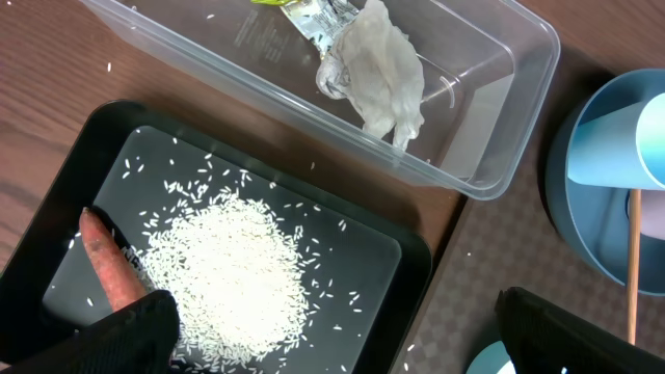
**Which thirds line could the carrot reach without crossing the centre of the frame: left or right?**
left

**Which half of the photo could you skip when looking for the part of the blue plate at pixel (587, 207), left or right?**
left

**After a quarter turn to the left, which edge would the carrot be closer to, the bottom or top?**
bottom

